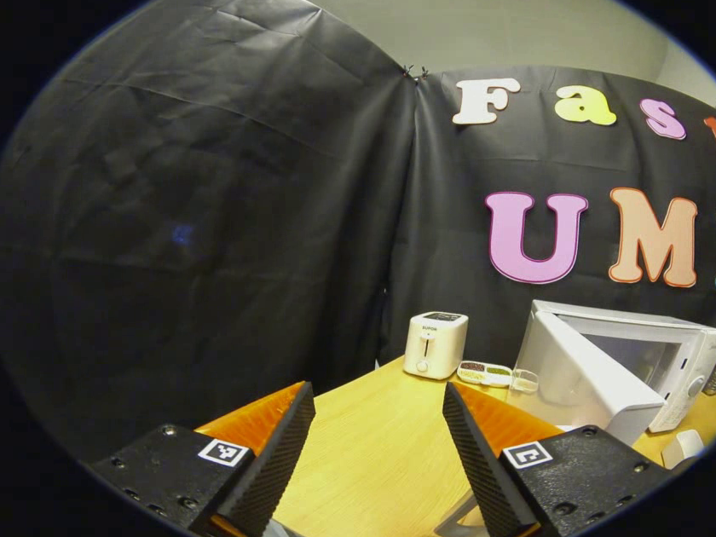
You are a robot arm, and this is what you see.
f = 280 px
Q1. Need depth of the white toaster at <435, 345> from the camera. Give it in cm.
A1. 57.4 cm

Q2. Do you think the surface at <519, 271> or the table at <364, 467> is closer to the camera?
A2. the table at <364, 467>

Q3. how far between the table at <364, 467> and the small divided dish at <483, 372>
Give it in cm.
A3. 46.5 cm

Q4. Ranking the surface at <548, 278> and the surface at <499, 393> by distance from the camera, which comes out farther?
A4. the surface at <548, 278>

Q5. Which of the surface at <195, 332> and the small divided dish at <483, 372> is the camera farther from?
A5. the small divided dish at <483, 372>

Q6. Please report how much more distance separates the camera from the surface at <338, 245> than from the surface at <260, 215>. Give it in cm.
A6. 17.7 cm

